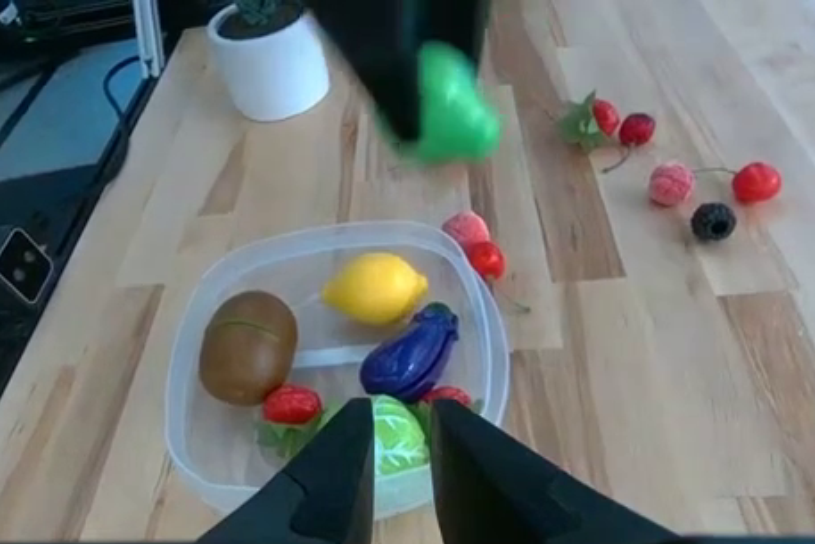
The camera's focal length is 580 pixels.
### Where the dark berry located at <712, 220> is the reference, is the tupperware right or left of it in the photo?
Left

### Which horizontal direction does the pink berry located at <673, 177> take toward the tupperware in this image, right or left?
Left

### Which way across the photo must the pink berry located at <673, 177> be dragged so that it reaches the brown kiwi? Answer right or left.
Left

